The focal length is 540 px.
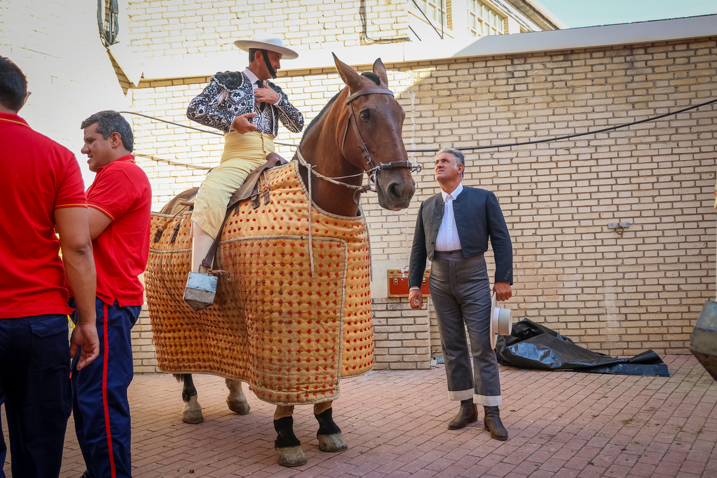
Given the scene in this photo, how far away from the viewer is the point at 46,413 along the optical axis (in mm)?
2143

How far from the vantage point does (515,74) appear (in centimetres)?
712

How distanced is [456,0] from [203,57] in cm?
531

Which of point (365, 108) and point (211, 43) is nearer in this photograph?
point (365, 108)

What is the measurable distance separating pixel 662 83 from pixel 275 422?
6333 mm

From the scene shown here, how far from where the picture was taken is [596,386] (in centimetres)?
551

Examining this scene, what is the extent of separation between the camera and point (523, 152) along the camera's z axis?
711 centimetres

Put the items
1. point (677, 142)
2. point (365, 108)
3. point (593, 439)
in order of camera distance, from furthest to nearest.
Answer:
1. point (677, 142)
2. point (593, 439)
3. point (365, 108)

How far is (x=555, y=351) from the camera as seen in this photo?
6.38m

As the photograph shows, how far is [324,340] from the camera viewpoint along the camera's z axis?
3451mm

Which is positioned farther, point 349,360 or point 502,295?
point 502,295

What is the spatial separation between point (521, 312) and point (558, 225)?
4.00ft

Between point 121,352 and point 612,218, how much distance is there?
615 centimetres

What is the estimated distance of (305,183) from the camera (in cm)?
356

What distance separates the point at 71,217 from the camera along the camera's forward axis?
7.30ft

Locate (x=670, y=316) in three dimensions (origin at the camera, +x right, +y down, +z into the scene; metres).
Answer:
(3.93, 0.98, 6.86)

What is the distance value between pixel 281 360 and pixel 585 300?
4.95m

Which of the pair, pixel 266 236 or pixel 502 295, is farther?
pixel 502 295

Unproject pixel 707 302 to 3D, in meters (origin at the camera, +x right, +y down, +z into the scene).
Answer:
(1.18, 0.22, 1.85)

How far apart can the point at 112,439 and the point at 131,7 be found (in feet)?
21.2

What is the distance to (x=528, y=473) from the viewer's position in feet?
10.9

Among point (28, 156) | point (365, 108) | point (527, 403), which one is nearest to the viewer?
point (28, 156)

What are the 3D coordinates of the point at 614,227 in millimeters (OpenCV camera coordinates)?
(3262, -141, 6938)
